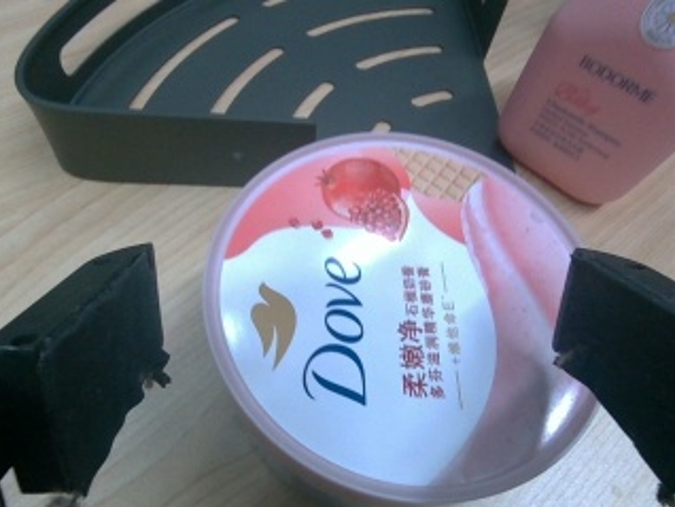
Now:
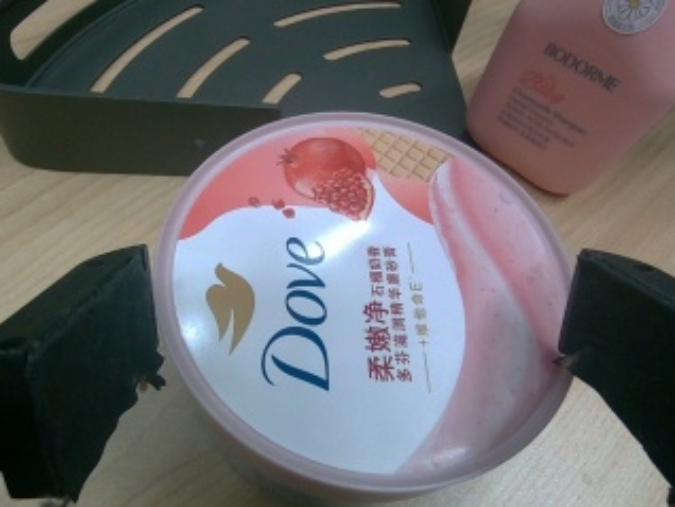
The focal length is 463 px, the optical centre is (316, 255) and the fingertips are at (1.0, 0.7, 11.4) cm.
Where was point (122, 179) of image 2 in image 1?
[163, 189]
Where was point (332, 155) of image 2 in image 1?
[367, 176]
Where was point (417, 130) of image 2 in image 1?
[450, 150]
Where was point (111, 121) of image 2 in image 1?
[150, 136]
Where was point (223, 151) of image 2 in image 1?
[265, 172]
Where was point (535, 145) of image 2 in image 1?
[569, 155]
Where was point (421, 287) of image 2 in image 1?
[454, 307]
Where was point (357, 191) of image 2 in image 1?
[392, 212]
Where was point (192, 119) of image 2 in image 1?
[227, 134]
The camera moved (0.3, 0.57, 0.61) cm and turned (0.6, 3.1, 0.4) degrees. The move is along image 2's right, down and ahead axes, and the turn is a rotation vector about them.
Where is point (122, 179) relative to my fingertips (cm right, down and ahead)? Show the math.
Match in image 1: (163, 189)
Lens distortion: small
With the camera's turn undone = (163, 189) rotated by (-0.6, -3.1, -0.4) degrees = (134, 194)
Disparity in y = 194 - 179 = 15 px
Pixels from centre = 194 - 255 = -61 px
Depth = (focal length * move down - pixels from centre * move ahead) / disparity = (463 * 0.57 - (-61) * 0.61) / 15 = (263.91 - (-37.21)) / 15 = 301.12 / 15 = 20.1 cm
Right of the camera = (x - centre x) * depth / focal length = (122 - 316) * 20.1 / 463 = -8.4 cm
Down from the camera = (y - centre y) * depth / focal length = (179 - 255) * 20.1 / 463 = -3.3 cm
From the fingertips = (right, down, depth) - fingertips = (-8.4, -3.3, 20.1) - (1.0, 0.7, 11.4) = (-9.4, -4.0, 8.7) cm
If I closed now, would that point be between the fingertips? no
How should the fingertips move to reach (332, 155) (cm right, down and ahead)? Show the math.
Match in image 1: (367, 176)
Lens distortion: small
With the camera's turn undone = (367, 176) rotated by (-0.6, -3.1, -0.4) degrees = (341, 181)
Disparity in y = 181 - 155 = 26 px
Pixels from centre = 181 - 255 = -74 px
Depth = (focal length * move down - pixels from centre * move ahead) / disparity = (463 * 0.57 - (-74) * 0.61) / 26 = (263.91 - (-45.14)) / 26 = 309.05 / 26 = 11.9 cm
Right of the camera = (x - centre x) * depth / focal length = (332 - 316) * 11.9 / 463 = 0.4 cm
Down from the camera = (y - centre y) * depth / focal length = (155 - 255) * 11.9 / 463 = -2.6 cm
From the fingertips = (right, down, depth) - fingertips = (0.4, -2.6, 11.9) - (1.0, 0.7, 11.4) = (-0.6, -3.3, 0.5) cm
If I closed now, would that point be between the fingertips? no
